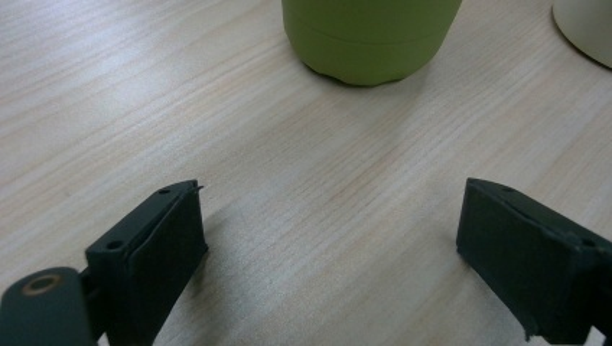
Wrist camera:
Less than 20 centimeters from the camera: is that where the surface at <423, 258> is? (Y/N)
Y
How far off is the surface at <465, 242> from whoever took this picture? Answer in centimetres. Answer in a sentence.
The distance from the camera to the surface at <465, 242> is 8.8 centimeters.
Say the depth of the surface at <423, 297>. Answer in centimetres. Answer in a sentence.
The camera's distance to the surface at <423, 297> comes out to 9.5 centimeters.
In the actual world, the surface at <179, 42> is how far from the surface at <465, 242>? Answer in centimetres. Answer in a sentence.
The straight-line distance between the surface at <179, 42> and the surface at <465, 242> is 14.5 centimeters.
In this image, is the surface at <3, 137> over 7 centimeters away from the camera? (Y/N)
Y
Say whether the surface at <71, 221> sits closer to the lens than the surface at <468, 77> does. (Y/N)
Y
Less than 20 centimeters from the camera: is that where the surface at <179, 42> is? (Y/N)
Y
